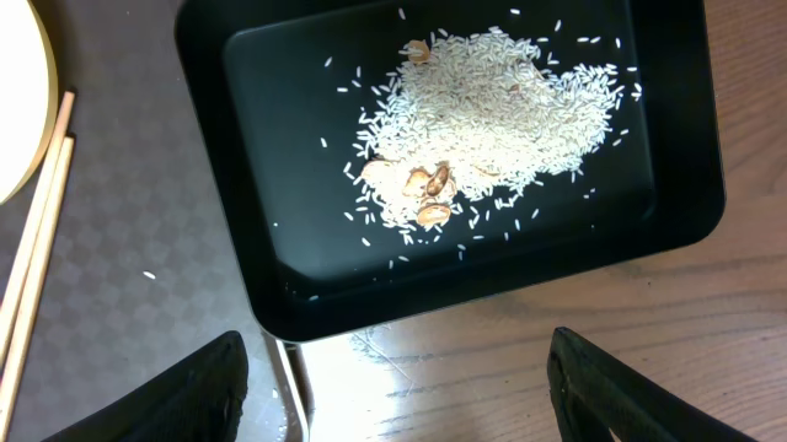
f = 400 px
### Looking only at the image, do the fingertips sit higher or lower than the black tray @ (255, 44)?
lower

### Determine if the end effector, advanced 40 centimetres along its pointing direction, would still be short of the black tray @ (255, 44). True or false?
false

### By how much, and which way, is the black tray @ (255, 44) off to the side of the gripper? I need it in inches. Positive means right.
-3.1

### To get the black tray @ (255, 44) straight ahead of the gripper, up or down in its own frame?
up

